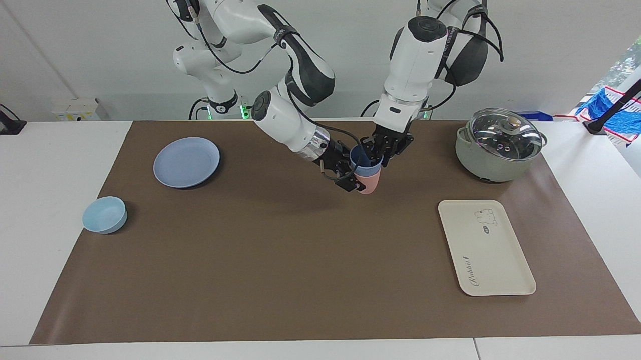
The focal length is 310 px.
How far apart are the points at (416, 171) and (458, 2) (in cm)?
55.8
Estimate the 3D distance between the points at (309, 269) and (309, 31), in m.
1.24
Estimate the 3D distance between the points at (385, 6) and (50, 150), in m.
1.54
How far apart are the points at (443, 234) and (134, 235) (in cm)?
95.2
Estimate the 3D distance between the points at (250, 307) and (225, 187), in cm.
41.1
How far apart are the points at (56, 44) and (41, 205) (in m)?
1.06
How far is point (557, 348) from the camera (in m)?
0.79
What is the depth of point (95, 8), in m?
1.44
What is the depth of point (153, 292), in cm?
84.4
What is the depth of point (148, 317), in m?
0.81
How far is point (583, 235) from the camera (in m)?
0.97
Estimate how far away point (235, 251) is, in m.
0.92
